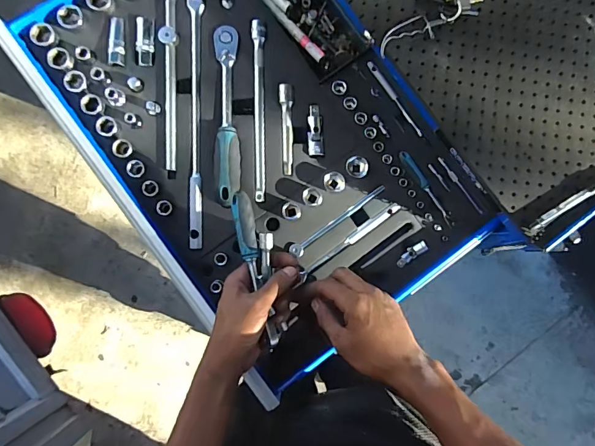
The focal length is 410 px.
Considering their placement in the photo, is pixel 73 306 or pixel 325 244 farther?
pixel 73 306

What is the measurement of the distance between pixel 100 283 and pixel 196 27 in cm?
116.0

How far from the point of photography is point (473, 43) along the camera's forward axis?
1.601 ft

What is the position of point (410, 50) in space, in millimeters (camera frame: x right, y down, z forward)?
(138, -211, 488)

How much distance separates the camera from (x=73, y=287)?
1506 mm

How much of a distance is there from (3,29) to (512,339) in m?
1.58

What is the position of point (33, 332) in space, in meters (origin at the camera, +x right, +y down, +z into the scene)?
(-0.389, 0.163, 0.643)

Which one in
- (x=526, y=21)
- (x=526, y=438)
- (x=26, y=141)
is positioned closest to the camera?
(x=526, y=21)

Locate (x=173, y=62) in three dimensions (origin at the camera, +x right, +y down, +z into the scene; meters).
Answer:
(-0.167, -0.219, 0.575)

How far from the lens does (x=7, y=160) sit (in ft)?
5.02

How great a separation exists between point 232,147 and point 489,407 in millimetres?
1371

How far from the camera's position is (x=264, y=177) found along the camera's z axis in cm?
56.5

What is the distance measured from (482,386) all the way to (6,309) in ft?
4.62

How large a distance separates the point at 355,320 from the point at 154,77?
43.1cm

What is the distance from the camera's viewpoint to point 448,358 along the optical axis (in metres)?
1.40

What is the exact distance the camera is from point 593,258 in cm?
135.0

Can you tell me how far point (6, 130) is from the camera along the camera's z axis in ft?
4.99

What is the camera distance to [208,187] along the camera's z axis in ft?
1.85

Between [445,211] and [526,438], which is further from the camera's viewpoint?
[526,438]

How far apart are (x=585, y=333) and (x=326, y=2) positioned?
1.44 m

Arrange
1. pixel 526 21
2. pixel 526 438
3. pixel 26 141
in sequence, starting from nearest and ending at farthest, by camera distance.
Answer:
1. pixel 526 21
2. pixel 526 438
3. pixel 26 141

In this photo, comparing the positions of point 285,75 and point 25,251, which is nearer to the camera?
point 285,75

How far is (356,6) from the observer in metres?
0.50
